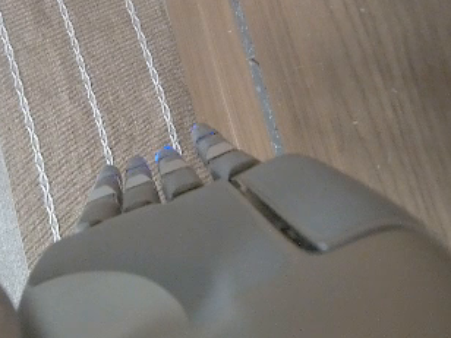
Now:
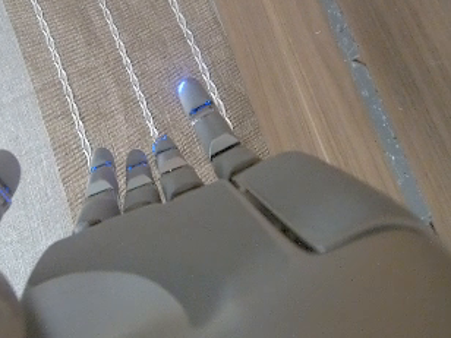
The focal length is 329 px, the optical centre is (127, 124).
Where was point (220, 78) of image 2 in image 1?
[162, 65]
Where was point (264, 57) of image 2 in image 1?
[196, 49]
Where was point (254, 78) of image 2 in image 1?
[190, 68]
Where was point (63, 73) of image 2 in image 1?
[10, 49]
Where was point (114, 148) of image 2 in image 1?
[58, 127]
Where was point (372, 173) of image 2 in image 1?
[264, 159]
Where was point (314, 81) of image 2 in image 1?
[228, 75]
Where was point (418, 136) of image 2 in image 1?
[289, 129]
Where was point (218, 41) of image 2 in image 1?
[163, 30]
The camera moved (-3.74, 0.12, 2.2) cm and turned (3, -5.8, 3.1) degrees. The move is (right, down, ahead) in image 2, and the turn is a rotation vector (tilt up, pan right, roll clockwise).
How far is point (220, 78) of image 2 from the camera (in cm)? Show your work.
Same point in image 1: (162, 65)
Lens distortion: small
Corrected for the turn = (162, 65) rotated by (-3, 5.8, -3.1) degrees = (193, 79)
Parallax in x = 193 − 220 = -27 px
Pixels from centre = 193 − 127 = 66 px
Depth = (focal length × move right − pixels from centre × move ahead) / parallax = (329 × (-3.74) − 66 × 2.2) / (-27) = (-1230.46 − 145.2) / (-27) = -1375.66 / (-27) = 51.0 cm
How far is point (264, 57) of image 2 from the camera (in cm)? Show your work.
Same point in image 1: (196, 49)
Lens distortion: small, but non-square pixels can throw off triangulation
Depth ≈ 39.4 cm
